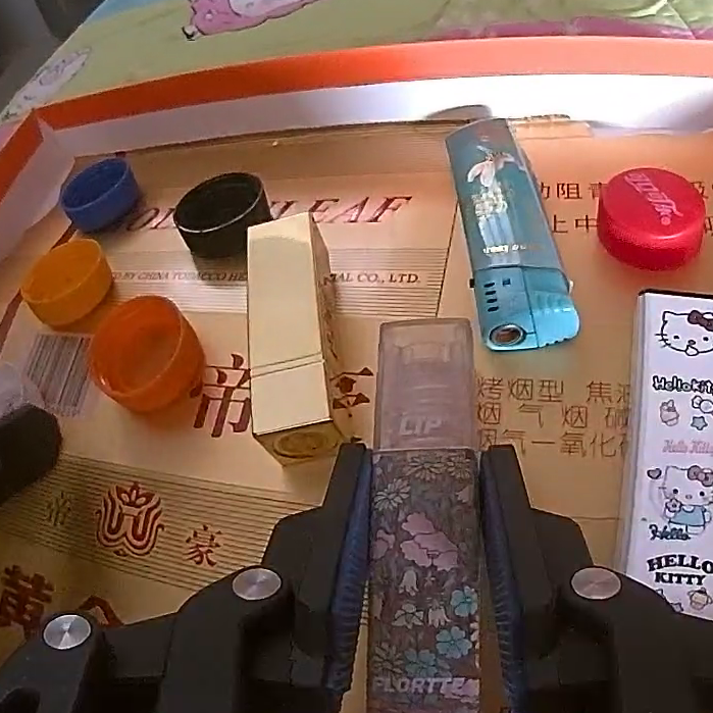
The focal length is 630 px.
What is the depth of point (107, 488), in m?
0.14
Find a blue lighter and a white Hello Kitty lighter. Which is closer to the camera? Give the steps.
Blue lighter: pixel (520, 285), depth ≈ 14.6 cm
White Hello Kitty lighter: pixel (684, 464), depth ≈ 11.5 cm
Depths: 11.5 < 14.6
Answer: white Hello Kitty lighter
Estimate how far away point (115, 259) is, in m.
0.20
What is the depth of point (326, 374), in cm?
13.4
